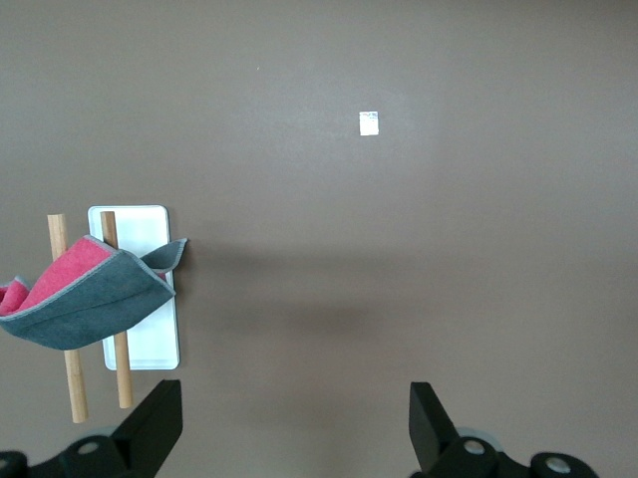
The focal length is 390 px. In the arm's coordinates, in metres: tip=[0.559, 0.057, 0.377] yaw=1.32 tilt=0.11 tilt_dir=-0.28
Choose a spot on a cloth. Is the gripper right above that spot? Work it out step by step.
Cloth: at (98, 289)
Where the gripper would land: (315, 233)
Error right in the picture: about -0.227 m
Error up in the picture: about -0.028 m
Picture right, in the arm's axes = (cos(yaw), sin(yaw)) = (cos(1.32), sin(1.32)) = (0.248, 0.969)
Picture up, in the arm's axes = (-sin(yaw), cos(yaw)) = (-0.969, 0.248)
Move = error right * picture right + error up * picture up = -0.227 * (0.248, 0.969) + (-0.028) * (-0.969, 0.248) = (-0.029, -0.227) m
New position = tip + move = (0.559, 0.057) + (-0.029, -0.227) = (0.530, -0.170) m
Length of the move = sqrt((-0.029)^2 + (-0.227)^2) = 0.229 m
Lined up (within 0.02 m)? 0.229 >= 0.02, so no
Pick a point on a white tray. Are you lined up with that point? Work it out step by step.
White tray: at (143, 224)
Where the gripper would land: (315, 233)
Error right in the picture: about -0.239 m
Error up in the picture: about 0.020 m
Picture right, in the arm's axes = (cos(yaw), sin(yaw)) = (cos(1.32), sin(1.32)) = (0.248, 0.969)
Picture up, in the arm's axes = (-sin(yaw), cos(yaw)) = (-0.969, 0.248)
Move = error right * picture right + error up * picture up = -0.239 * (0.248, 0.969) + 0.020 * (-0.969, 0.248) = (-0.079, -0.227) m
New position = tip + move = (0.559, 0.057) + (-0.079, -0.227) = (0.480, -0.170) m
Length of the move = sqrt((-0.079)^2 + (-0.227)^2) = 0.240 m
Lined up (within 0.02 m)? 0.240 >= 0.02, so no
